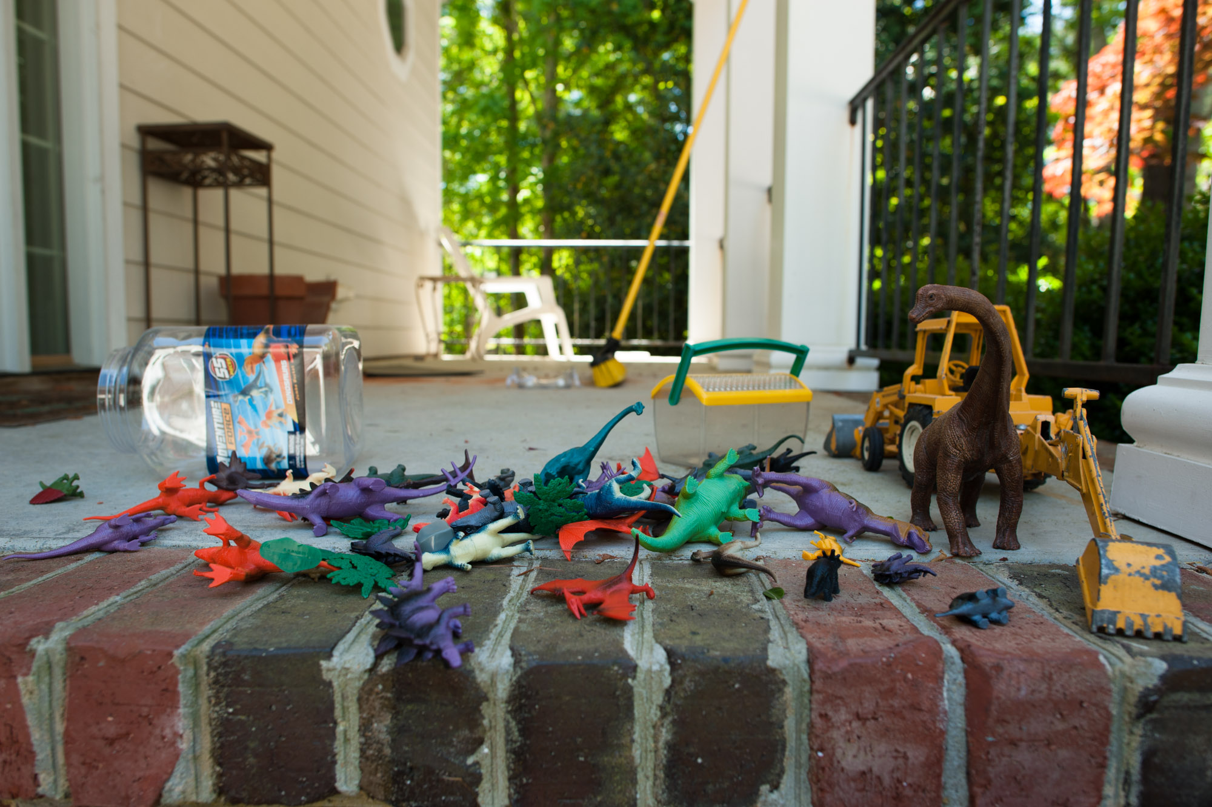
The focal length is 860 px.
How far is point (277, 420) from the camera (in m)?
0.626
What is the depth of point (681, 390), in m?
0.697
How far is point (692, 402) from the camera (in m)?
0.705
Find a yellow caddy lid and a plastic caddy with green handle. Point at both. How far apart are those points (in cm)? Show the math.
Yellow caddy lid: pixel (742, 388), depth ≈ 72.6 cm
Plastic caddy with green handle: pixel (728, 404), depth ≈ 68.1 cm
Difference in the image plane ≈ 2.2 cm
Depth difference = 72.6 - 68.1 = 4.5 cm
Distance = √(difference in the image plane² + depth difference²) = √(2.2² + 4.5²) = 5.0 cm
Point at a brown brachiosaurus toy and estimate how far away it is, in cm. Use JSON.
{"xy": [969, 434], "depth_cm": 48.5}
